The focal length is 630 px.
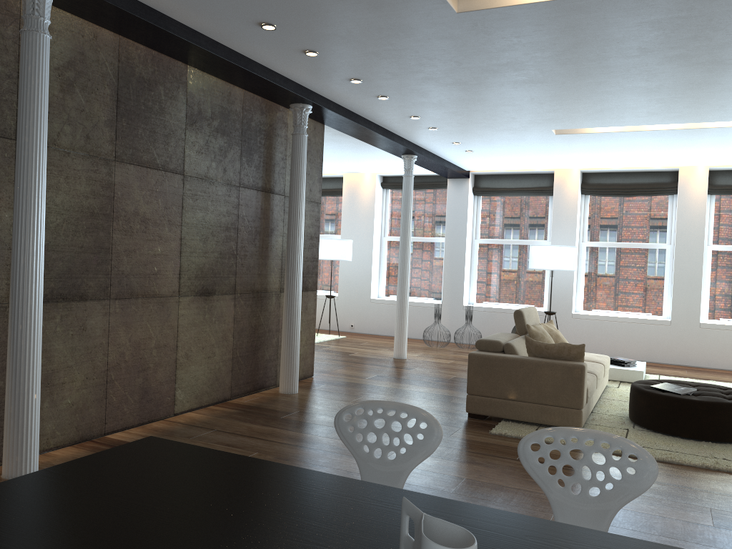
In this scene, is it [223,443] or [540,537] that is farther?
[223,443]

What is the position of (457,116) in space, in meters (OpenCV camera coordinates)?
(1.01, -1.73, 6.97)

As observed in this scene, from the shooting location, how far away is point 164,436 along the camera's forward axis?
469 cm

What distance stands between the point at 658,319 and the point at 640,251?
1144 mm

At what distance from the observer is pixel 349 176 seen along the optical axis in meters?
12.1

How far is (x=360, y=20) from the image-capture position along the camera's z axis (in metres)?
4.31

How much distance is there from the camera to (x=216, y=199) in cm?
562

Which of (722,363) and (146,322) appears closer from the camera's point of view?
(146,322)

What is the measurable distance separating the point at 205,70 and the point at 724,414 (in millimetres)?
5098

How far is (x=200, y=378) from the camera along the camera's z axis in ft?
18.2

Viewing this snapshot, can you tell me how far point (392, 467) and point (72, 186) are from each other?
10.3ft

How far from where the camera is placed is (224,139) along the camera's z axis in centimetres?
567

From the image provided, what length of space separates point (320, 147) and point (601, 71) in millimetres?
3194

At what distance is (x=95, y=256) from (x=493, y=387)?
3414 mm

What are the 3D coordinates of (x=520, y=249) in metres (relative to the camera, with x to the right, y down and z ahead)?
(2.67, -0.43, 11.00)

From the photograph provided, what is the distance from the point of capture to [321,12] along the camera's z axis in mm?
4204

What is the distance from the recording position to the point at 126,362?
4.78 m

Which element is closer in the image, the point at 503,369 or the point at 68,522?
the point at 68,522

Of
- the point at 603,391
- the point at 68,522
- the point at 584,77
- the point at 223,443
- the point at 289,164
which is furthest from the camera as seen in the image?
the point at 603,391

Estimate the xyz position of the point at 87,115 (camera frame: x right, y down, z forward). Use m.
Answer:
(-1.91, -1.09, 4.35)

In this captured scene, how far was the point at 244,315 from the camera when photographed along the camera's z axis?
608 centimetres

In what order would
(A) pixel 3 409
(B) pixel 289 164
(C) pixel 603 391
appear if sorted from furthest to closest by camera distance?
(C) pixel 603 391
(B) pixel 289 164
(A) pixel 3 409

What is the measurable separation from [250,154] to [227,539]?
501cm
